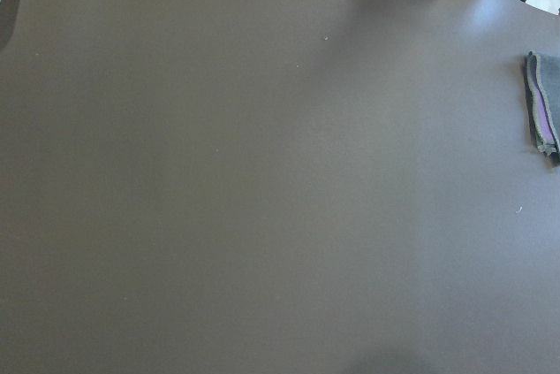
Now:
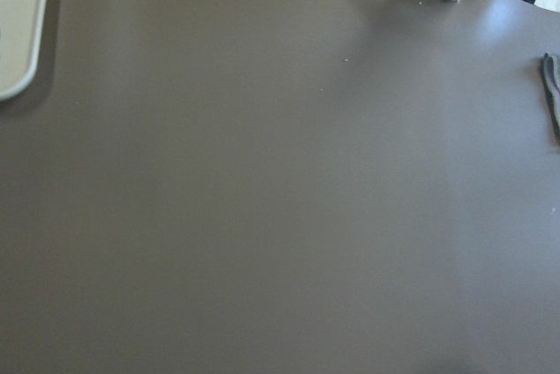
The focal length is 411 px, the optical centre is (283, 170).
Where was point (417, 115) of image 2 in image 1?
[393, 101]
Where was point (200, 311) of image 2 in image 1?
[150, 278]
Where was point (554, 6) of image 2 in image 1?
[546, 8]
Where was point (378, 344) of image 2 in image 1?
[330, 326]
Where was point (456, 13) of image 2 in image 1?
[443, 2]
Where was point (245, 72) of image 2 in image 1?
[220, 40]
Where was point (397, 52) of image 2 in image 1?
[379, 35]
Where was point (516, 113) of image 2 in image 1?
[494, 109]
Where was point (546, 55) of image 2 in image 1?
[530, 53]
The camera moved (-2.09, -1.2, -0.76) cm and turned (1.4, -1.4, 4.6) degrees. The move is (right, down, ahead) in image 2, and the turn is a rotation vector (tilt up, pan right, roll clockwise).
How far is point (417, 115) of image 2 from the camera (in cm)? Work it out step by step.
In image 1: (393, 101)
Lens distortion: small
Without the rotation = (393, 101) rotated by (-1.4, 1.4, -4.6) degrees = (398, 102)
Disparity in x = 398 - 417 = -19 px
Pixels from centre = 398 - 283 = 115 px
Depth = (focal length × move right - pixels from centre × move ahead) / disparity = (411 × (-2.09) - 115 × (-0.76)) / (-19) = (-858.99 - (-87.4)) / (-19) = -771.59 / (-19) = 40.6 cm
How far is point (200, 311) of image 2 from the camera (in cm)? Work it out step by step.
In image 1: (150, 278)
Lens distortion: small
Without the rotation = (150, 278) rotated by (-1.4, 1.4, -4.6) degrees = (170, 298)
Disparity in x = 170 - 200 = -30 px
Pixels from centre = 170 - 283 = -113 px
Depth = (focal length × move right - pixels from centre × move ahead) / disparity = (411 × (-2.09) - (-113) × (-0.76)) / (-30) = (-858.99 - 85.88) / (-30) = -944.87 / (-30) = 31.5 cm
